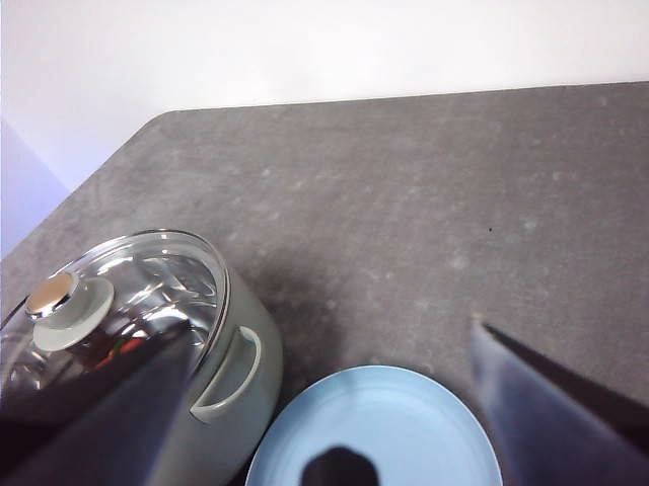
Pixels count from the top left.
(1) How far away does the plate at pixel (407,425) sit from the point where this was shot? Round it.
Solution: 15 inches
(2) Depth to pixel (334,92), please. Round it.
Solution: 33 inches
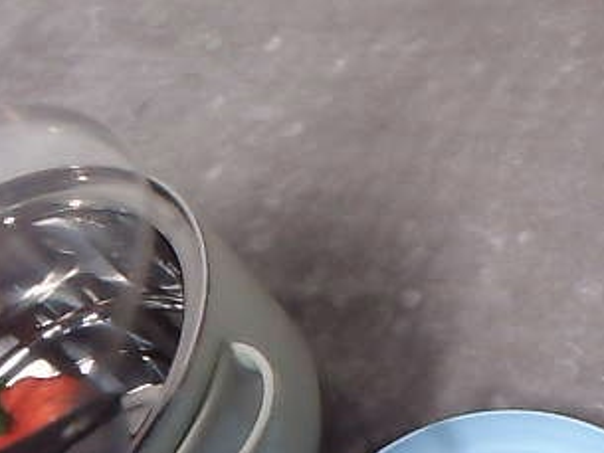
(3) How far away does the small orange-red pumpkin at pixel (16,418) sit from the point where this was shot? Round it.
Solution: 17 inches
(4) Depth to pixel (357,414), please. Round it.
Solution: 18 inches
